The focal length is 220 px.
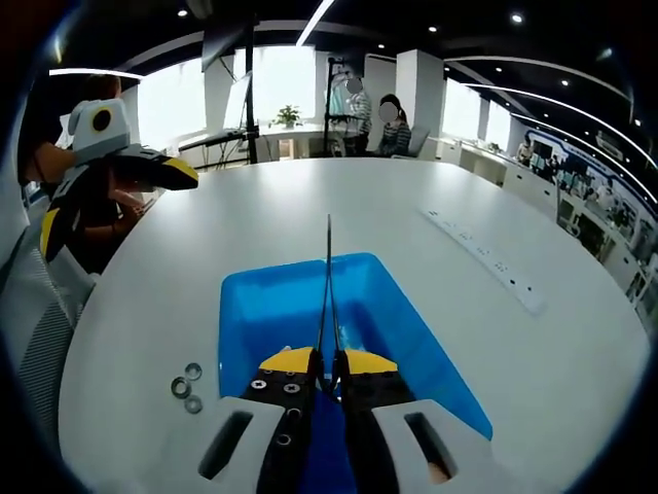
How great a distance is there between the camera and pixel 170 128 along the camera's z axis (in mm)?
2901

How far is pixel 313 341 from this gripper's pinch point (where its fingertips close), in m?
0.04

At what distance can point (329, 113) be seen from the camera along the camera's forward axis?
63.21 inches

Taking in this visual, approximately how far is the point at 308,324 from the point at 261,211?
24.5cm

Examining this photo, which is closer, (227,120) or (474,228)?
(474,228)

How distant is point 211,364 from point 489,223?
0.50 m

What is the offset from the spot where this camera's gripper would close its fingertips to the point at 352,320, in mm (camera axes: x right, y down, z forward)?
(15, -2, 55)

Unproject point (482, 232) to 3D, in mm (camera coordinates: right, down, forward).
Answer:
(280, -36, 328)

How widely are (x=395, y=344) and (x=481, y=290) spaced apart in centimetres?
15.0

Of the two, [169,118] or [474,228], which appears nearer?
[474,228]

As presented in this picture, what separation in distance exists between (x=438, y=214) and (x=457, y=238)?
84 millimetres

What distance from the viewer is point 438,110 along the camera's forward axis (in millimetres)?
3232

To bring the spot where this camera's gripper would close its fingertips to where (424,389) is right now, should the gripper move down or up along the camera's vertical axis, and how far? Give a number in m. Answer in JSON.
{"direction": "down", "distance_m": 0.027}

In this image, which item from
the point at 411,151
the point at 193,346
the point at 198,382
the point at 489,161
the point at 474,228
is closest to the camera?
the point at 198,382

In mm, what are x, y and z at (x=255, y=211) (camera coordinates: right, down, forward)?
(-129, -69, 356)

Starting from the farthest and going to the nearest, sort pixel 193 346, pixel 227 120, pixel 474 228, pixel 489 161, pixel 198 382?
pixel 489 161 > pixel 227 120 > pixel 474 228 > pixel 193 346 > pixel 198 382

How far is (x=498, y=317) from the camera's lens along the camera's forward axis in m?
0.17

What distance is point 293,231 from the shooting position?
0.30 m

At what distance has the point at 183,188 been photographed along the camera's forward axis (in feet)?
0.52

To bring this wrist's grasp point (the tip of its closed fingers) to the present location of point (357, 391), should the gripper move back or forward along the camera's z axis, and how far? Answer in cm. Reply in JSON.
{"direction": "back", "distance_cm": 5.7}

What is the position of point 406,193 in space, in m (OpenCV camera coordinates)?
(0.169, -0.128, 0.451)

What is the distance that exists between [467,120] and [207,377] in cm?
611.8

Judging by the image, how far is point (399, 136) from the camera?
1.81 metres

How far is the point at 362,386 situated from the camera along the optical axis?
71 millimetres

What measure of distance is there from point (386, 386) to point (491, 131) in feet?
22.41

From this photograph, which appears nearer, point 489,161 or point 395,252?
point 395,252

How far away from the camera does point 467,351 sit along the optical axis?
0.15 meters
